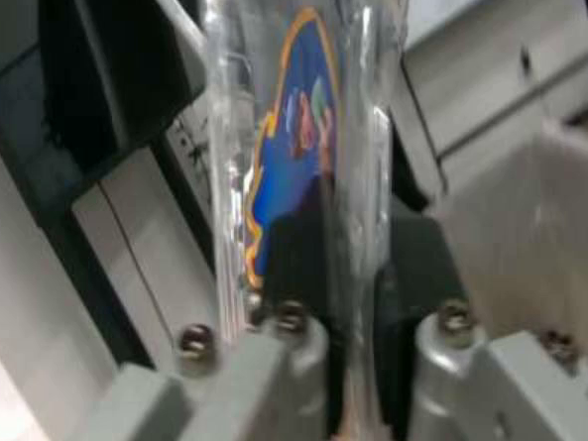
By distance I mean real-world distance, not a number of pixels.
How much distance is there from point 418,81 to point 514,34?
487mm

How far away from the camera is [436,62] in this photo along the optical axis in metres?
2.35

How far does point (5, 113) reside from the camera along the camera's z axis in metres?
0.68

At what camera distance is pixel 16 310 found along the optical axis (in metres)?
0.78

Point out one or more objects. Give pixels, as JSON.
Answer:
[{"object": "container", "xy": [313, 78]}]

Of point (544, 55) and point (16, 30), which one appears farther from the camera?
point (544, 55)

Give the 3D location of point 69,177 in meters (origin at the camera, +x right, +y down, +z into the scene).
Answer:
(-0.346, -0.049, 0.744)

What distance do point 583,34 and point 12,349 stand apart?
254.3 centimetres

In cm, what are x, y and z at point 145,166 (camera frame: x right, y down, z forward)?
(-35.6, -9.6, 115.3)

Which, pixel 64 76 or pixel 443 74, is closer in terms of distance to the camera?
pixel 64 76

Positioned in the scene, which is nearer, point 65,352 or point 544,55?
point 65,352

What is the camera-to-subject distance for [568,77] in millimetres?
2329

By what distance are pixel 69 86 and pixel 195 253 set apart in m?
0.52

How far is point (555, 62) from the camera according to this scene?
7.612ft

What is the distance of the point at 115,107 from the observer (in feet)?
2.91

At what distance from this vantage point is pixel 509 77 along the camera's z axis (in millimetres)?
2351

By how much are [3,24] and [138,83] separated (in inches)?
11.23

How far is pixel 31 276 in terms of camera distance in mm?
826
